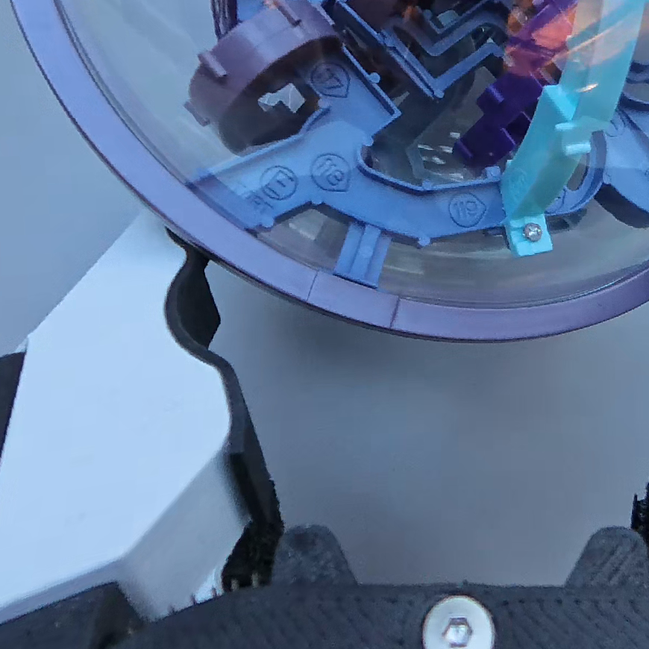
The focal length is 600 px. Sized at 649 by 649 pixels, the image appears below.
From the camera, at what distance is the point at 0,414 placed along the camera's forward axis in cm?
9.0

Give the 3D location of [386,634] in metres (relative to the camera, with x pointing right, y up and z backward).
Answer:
(0.006, -0.025, -0.056)

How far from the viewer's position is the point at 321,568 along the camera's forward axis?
0.065m

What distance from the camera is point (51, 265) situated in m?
0.202

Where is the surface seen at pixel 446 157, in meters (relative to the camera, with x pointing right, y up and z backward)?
(0.020, 0.027, -0.092)

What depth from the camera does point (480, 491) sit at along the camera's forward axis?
188 mm

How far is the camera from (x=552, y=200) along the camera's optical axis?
0.089m

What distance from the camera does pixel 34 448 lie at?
0.084m

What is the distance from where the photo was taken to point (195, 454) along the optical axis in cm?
7.9

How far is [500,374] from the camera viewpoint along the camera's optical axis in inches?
7.64

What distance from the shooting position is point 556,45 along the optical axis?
0.075m
